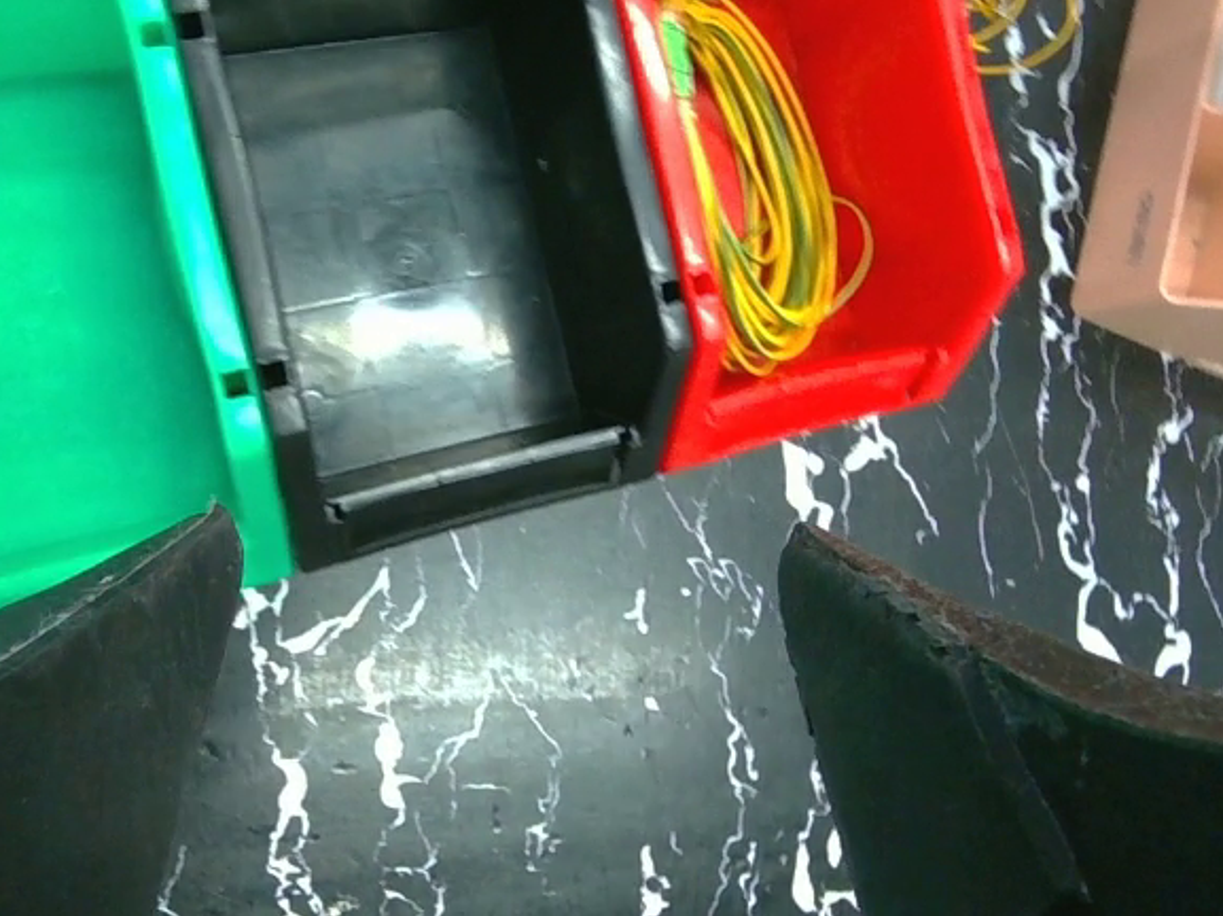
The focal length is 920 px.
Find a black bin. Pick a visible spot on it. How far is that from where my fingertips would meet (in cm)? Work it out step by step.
Where the fingertips would meet: pixel (500, 542), depth ≈ 14.9 cm
Black bin: pixel (403, 43), depth ≈ 31.8 cm
Forward = object depth - fingertip depth = 31.8 - 14.9 = 16.9 cm
Right of the fingertips ≈ -3.7 cm
Down from the fingertips ≈ -15.3 cm
Total distance = √(forward² + right² + down²) = √(16.9² + (-3.7)² + (-15.3)²) = 23.1 cm
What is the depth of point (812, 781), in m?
0.357
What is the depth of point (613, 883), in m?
0.333
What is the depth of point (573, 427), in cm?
32.6
